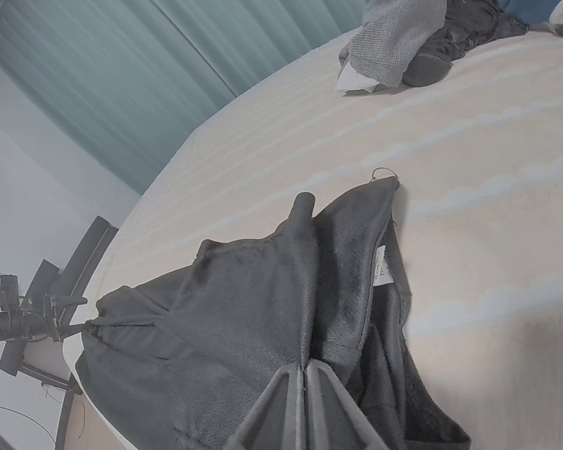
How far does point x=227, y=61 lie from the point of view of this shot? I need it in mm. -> 1351 mm
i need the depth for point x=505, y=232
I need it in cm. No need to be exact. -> 10 cm
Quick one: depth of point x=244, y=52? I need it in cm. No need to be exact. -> 130 cm
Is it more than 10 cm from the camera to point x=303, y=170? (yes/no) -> yes
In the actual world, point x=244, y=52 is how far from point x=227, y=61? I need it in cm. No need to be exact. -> 13 cm
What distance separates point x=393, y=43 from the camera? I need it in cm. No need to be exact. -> 22 cm
